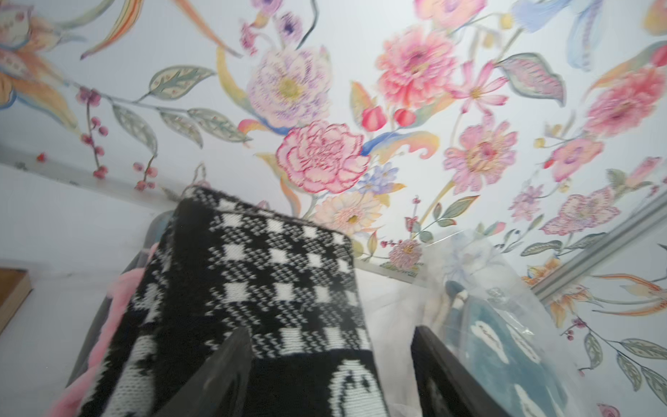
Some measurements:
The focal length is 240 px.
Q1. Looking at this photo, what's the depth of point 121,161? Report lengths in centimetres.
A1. around 36.7 centimetres

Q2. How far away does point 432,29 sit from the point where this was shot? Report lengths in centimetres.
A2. around 33.1 centimetres

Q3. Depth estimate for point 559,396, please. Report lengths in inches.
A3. around 17.0 inches

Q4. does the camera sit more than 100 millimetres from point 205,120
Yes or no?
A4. yes

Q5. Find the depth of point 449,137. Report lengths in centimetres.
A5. around 43.0 centimetres

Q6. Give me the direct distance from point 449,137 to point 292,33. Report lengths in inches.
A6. around 11.8 inches

